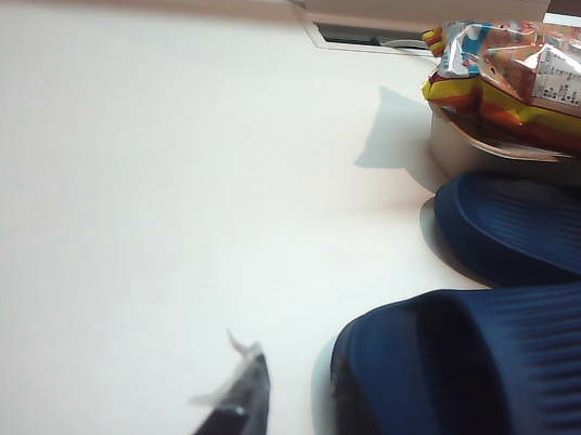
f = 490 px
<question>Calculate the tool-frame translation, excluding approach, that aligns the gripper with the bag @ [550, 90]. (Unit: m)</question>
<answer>right: 0.139, then down: 0.027</answer>
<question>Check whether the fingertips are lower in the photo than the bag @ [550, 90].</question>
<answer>yes</answer>
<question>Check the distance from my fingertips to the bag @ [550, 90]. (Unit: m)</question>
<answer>0.283</answer>
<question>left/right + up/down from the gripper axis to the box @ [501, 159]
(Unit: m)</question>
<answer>right: 0.112, then down: 0.073</answer>
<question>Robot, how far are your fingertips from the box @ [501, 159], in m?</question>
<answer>0.271</answer>
